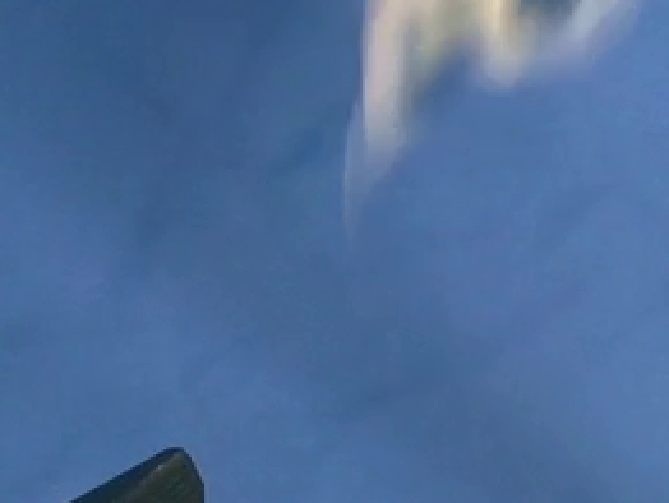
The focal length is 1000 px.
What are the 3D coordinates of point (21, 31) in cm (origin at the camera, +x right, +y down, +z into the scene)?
(-10.6, -7.5, 36.9)

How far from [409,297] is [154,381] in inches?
4.00

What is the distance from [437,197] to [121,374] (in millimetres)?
136

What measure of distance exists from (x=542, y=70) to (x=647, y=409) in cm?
14.5

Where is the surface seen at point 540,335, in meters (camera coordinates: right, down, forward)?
(0.083, 0.034, 0.393)

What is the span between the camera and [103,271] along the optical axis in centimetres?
38.1

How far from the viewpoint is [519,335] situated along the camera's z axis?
393mm

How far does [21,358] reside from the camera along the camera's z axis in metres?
0.383

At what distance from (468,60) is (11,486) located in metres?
0.235

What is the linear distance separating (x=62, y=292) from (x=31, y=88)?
0.238 feet

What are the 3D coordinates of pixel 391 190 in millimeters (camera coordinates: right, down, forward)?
(23, -23, 383)

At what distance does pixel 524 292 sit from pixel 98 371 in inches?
6.49

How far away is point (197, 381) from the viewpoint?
0.388 meters

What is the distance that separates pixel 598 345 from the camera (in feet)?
1.297

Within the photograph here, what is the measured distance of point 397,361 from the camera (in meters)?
0.391

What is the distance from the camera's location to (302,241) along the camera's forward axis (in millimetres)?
383

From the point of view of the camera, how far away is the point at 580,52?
0.381m

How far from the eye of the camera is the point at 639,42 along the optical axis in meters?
0.382
